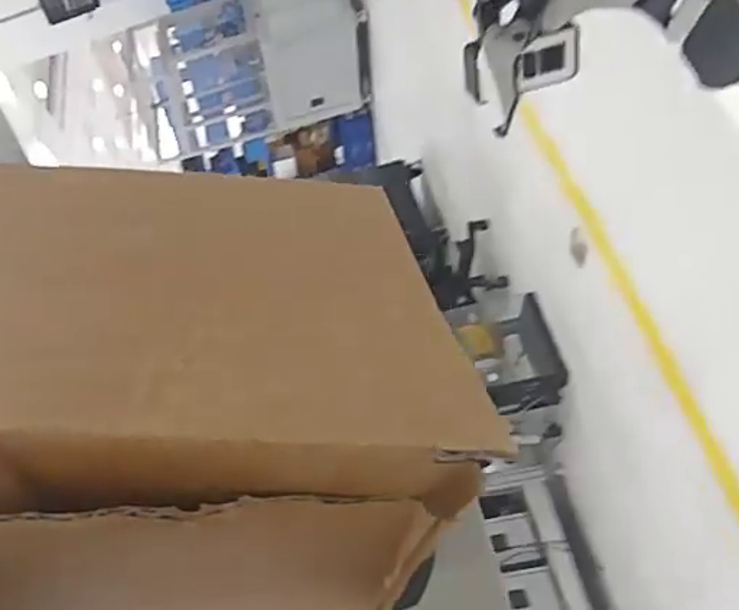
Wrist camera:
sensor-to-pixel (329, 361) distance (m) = 0.10
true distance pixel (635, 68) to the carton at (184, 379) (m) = 2.44
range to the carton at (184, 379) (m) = 0.09
